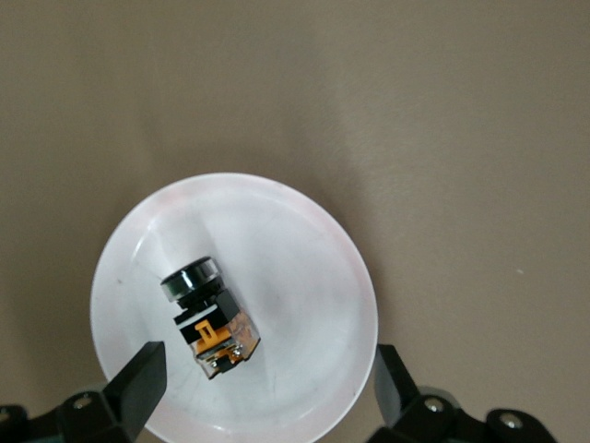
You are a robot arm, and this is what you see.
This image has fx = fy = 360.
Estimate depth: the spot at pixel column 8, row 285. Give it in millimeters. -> Around 260 millimeters.
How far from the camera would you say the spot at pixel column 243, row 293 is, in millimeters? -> I'd estimate 237 millimeters.
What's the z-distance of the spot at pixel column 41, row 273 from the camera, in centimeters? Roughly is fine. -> That's 26 centimeters.
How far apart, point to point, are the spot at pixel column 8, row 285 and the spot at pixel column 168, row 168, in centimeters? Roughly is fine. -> Straight line: 15 centimeters.
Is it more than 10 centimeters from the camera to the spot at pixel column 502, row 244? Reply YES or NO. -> YES
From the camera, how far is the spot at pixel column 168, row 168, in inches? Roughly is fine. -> About 10 inches.
